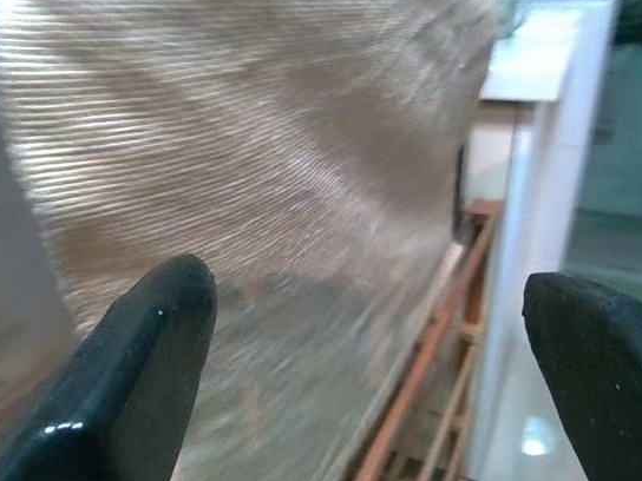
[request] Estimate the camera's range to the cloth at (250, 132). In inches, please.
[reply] 5.5
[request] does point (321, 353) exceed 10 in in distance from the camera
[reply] no
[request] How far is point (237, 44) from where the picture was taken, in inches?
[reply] 5.0
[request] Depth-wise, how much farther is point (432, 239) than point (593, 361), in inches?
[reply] 11.0
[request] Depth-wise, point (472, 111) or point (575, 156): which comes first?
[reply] point (472, 111)
